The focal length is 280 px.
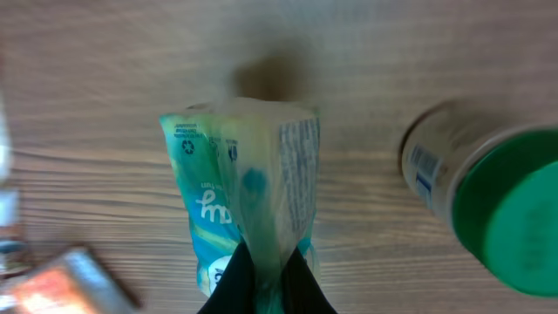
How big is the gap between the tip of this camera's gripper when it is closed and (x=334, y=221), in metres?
0.12

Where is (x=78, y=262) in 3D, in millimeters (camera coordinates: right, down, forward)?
(-143, 77, 201)

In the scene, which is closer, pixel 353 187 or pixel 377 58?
pixel 377 58

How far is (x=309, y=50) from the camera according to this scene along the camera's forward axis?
166 millimetres

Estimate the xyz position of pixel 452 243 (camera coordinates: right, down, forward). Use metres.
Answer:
(0.134, 0.067, 0.213)

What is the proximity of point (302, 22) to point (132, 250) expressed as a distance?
0.20m

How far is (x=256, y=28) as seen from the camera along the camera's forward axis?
162 mm

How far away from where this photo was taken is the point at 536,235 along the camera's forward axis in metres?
0.11

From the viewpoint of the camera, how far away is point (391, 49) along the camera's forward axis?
16.6cm

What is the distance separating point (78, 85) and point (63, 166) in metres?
0.06

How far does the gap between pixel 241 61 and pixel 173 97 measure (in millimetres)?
48

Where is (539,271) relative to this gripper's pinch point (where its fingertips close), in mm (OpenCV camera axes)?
(104, 11, 16)

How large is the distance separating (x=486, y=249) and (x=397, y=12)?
129 mm

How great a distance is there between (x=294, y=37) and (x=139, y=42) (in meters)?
0.09

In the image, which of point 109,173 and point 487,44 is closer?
point 487,44

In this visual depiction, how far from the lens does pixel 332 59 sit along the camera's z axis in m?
0.17

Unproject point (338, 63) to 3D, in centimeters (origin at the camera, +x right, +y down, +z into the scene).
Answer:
(3.7, -5.5, 16.9)

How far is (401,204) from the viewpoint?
0.661 ft

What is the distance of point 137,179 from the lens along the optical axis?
0.639 feet

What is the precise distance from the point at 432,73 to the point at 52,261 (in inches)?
11.77

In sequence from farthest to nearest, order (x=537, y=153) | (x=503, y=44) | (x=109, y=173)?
1. (x=109, y=173)
2. (x=503, y=44)
3. (x=537, y=153)

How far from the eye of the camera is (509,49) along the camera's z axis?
0.545ft

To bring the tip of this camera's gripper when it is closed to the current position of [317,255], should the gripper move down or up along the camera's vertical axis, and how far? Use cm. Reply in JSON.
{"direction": "down", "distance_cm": 4.1}

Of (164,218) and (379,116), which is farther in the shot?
(164,218)

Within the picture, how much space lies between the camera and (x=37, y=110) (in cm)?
17.8

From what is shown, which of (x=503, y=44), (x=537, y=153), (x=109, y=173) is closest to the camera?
(x=537, y=153)

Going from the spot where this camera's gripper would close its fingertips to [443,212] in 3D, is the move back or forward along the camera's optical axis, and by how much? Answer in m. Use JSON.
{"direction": "forward", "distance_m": 0.044}
